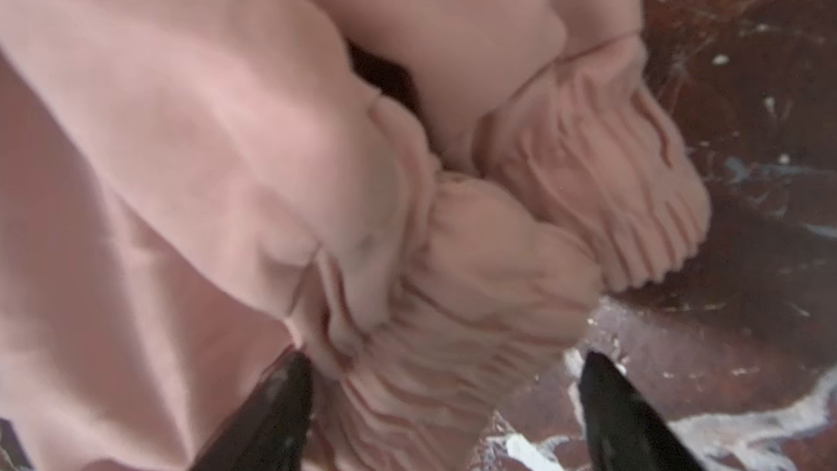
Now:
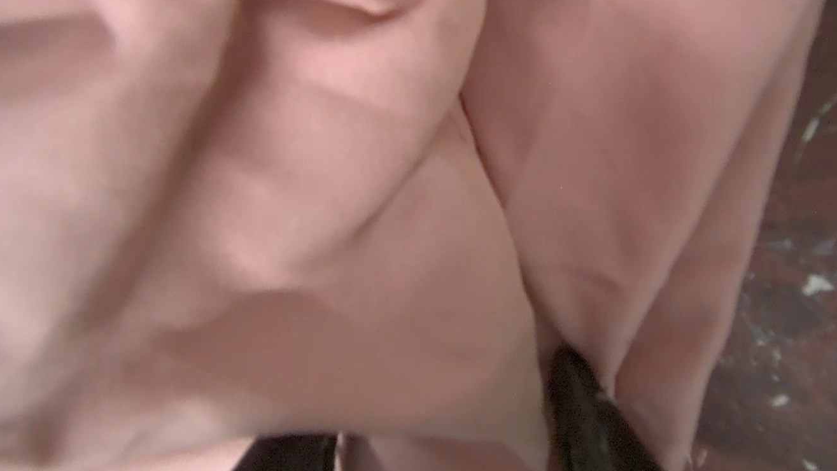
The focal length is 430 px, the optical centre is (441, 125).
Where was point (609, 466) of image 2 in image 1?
on the gripper
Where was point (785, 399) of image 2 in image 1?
out of view
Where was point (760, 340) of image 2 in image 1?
out of view
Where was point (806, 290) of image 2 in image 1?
out of view
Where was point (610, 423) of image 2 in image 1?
on the gripper
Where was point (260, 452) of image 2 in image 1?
on the gripper
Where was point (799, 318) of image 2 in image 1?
out of view
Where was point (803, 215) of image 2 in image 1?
out of view
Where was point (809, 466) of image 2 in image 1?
out of view
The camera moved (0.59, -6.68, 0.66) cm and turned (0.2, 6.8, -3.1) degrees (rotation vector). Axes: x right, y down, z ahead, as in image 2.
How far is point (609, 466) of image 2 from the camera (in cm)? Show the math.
Match in image 1: it moves with the camera, so can't triangulate
Depth ≈ 6.4 cm
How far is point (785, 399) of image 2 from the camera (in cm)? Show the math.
Match in image 1: out of view, so can't triangulate
Depth ≈ 8.7 cm
